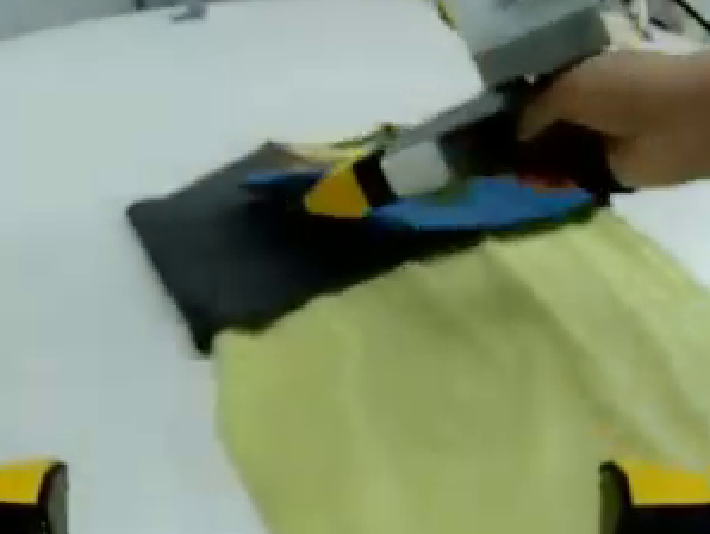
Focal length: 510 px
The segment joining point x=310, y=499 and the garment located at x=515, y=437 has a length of 10.2 cm.
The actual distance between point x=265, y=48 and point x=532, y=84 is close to 57.4 cm.
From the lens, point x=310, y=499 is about 19.8 cm away.
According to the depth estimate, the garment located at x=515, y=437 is 22.9 cm from the camera.
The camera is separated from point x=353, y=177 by 25.5 cm.
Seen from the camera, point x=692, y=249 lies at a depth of 37.6 cm.
